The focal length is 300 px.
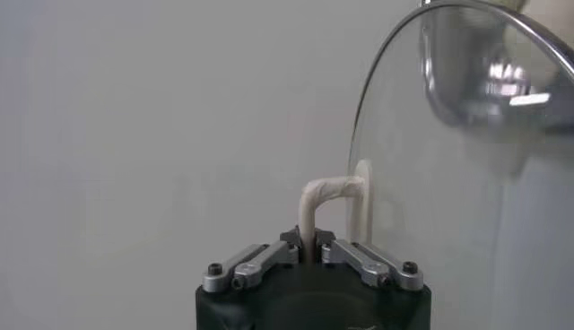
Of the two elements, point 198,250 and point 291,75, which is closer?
point 291,75

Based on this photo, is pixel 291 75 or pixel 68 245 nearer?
pixel 291 75

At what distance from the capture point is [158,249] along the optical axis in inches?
22.03

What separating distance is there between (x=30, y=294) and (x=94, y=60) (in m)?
0.479

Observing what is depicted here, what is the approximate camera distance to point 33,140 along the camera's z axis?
54.0 cm

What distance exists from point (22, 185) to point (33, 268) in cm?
16.7

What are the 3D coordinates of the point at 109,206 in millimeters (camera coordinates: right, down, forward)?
(-336, 76, 552)

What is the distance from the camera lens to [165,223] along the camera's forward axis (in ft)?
1.813

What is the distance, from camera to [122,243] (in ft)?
1.833

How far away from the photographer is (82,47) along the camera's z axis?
516 mm

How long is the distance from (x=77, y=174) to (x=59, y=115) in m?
0.112

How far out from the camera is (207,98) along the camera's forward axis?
0.521 metres

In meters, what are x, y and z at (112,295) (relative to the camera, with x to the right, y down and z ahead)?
(-0.346, 0.254, 0.575)

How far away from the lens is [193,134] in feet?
1.738

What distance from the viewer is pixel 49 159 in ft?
1.788

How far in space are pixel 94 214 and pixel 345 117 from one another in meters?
0.504
